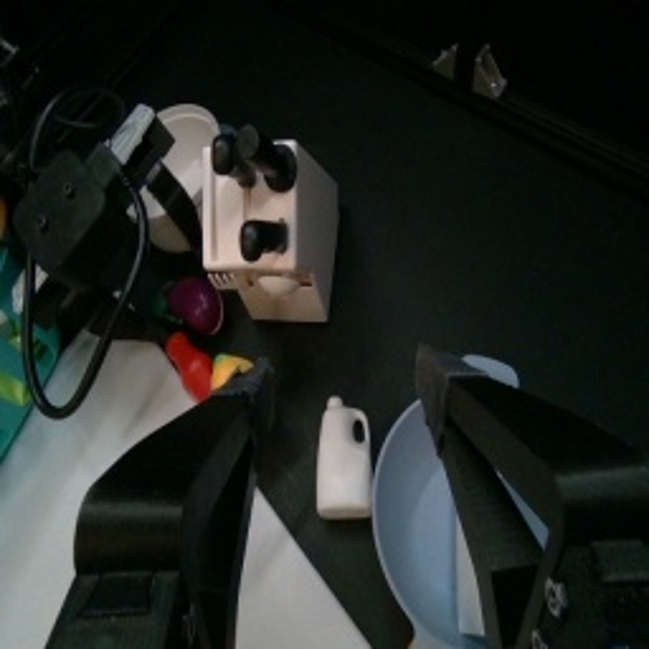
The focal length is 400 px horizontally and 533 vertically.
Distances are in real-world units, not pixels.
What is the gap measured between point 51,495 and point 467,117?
55.5cm

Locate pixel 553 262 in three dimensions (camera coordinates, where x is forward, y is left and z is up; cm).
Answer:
(37.3, -21.7, 4.5)

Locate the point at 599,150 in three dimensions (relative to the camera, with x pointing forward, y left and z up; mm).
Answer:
(401, -281, 134)

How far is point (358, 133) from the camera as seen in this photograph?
0.503m

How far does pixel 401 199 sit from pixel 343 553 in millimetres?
284

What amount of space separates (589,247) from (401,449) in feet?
0.777

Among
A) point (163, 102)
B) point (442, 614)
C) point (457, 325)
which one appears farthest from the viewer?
point (163, 102)

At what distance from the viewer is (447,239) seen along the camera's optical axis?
0.411m

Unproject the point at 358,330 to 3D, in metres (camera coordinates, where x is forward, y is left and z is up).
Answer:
(0.396, -0.034, -0.004)

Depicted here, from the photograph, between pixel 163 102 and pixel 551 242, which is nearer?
pixel 551 242

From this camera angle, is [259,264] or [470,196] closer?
[259,264]

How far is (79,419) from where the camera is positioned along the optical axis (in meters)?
0.437

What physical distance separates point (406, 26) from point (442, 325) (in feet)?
1.109

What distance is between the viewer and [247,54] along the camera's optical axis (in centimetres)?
63.7

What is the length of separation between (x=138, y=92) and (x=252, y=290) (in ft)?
1.558

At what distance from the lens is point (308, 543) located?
0.330 m

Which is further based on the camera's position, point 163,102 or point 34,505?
point 163,102

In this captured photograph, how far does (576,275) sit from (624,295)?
0.128 ft

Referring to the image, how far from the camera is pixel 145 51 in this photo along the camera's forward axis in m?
0.716

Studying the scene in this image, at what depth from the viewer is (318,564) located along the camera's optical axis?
1.058 feet

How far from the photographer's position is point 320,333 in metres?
0.406

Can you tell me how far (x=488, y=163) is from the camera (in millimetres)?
436

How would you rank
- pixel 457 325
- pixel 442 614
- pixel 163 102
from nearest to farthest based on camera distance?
pixel 442 614 < pixel 457 325 < pixel 163 102
